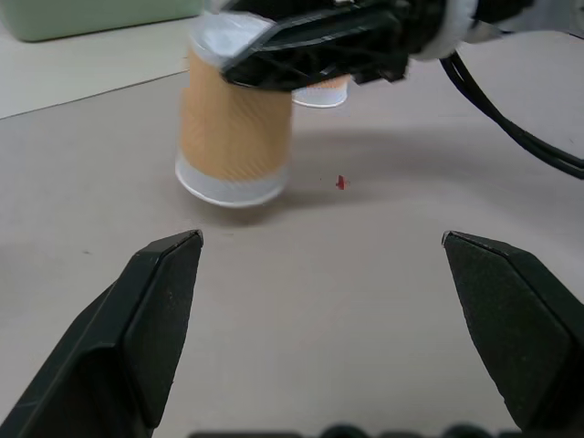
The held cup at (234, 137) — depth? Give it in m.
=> 0.185m.
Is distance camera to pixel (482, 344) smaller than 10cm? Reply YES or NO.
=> YES.
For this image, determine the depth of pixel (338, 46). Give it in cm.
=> 14.4cm.
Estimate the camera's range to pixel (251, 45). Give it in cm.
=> 14.5cm.
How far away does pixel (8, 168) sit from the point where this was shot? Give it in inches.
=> 9.8in.
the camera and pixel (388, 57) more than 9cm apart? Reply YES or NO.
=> YES.
